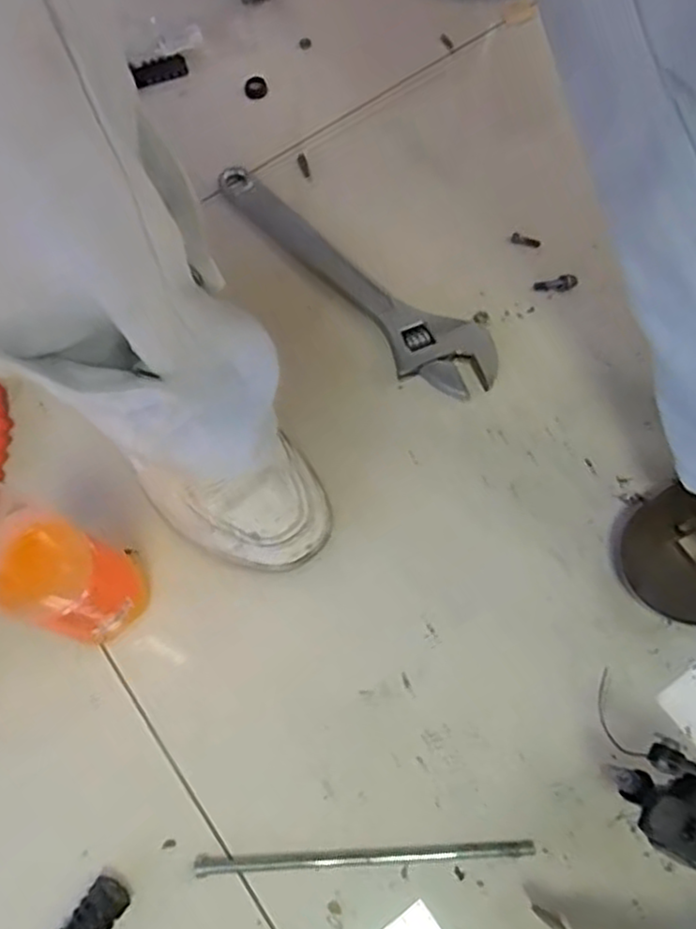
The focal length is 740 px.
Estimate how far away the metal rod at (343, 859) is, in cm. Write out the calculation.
Edge pixels: (193, 865), (536, 850)
Physical size across the view ≈ 21.4 cm
Size in pixels = √((536 - 193)² + (865 - 850)²) = 343 px
Depth = focal length × physical size / size in pixels = 740 × 21.4 / 343 = 46.2 cm
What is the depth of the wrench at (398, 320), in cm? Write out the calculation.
Edge pixels: (219, 188), (498, 370)
Physical size across the view ≈ 26.7 cm
Size in pixels = √((498 - 219)² + (370 - 188)²) = 333 px
Depth = focal length × physical size / size in pixels = 740 × 26.7 / 333 = 59.3 cm
